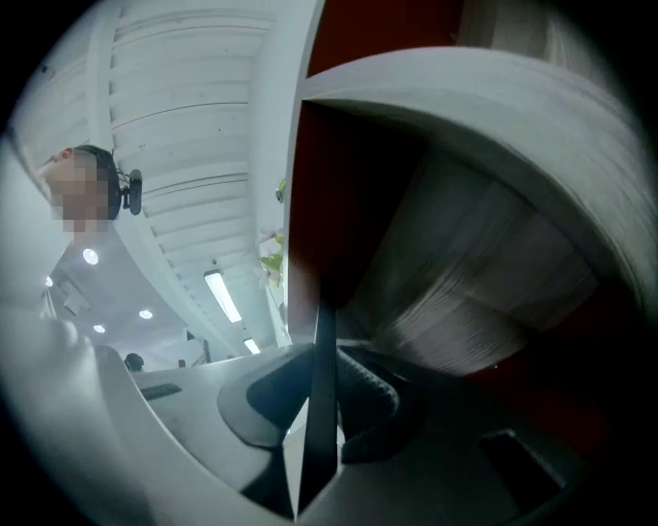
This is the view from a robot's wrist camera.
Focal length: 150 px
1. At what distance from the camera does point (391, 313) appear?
0.207 meters
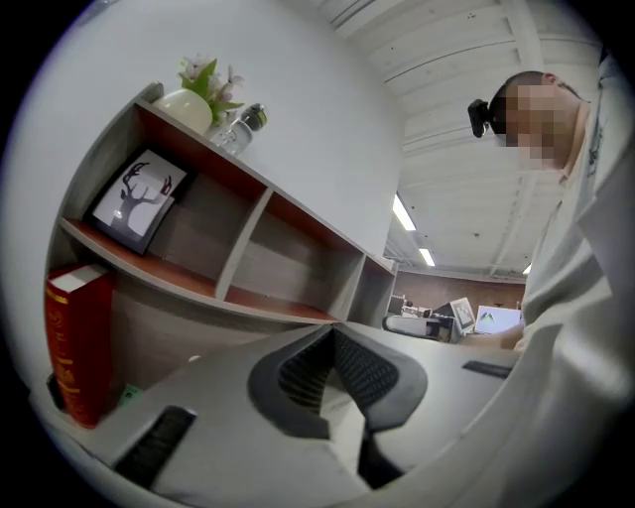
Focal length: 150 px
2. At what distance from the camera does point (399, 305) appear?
2.554 meters
